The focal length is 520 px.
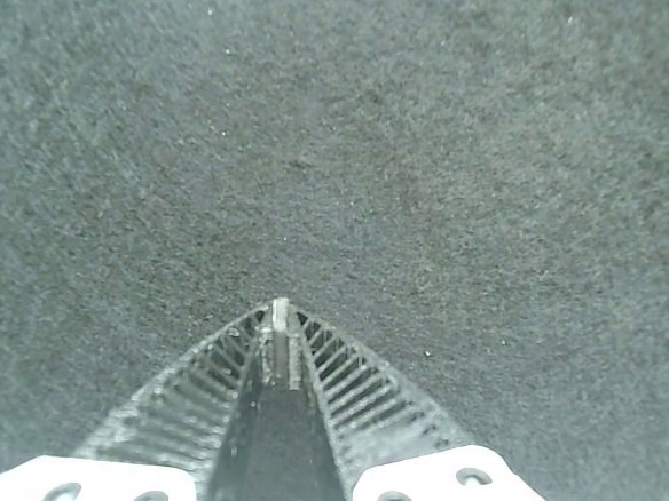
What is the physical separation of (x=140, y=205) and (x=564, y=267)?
0.111 m

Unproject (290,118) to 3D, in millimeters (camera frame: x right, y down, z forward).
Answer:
(-12, -35, 135)

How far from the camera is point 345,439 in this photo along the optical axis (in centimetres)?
8.9

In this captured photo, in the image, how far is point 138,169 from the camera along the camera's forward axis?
136 millimetres

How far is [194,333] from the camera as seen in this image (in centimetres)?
13.8

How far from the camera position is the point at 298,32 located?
134 millimetres

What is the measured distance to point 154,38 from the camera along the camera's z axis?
13.5 centimetres

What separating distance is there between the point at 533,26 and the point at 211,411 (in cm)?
11.9

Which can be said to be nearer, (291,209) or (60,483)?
(60,483)

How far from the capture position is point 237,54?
0.441ft

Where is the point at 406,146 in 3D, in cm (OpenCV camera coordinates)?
(1.9, -2.7, 13.5)

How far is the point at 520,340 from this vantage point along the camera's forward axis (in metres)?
0.137

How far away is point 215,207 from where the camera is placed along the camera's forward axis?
0.136 metres

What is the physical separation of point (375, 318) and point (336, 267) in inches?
0.66

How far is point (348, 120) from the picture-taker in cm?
13.5

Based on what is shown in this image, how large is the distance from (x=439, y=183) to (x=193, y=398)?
0.261 feet

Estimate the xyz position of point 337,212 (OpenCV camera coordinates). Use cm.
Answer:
(0.1, -1.0, 13.6)

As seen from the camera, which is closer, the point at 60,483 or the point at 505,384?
the point at 60,483

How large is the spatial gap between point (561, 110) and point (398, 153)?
4.3 centimetres

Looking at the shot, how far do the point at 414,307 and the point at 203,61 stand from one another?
8.5 centimetres

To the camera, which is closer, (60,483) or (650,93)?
(60,483)
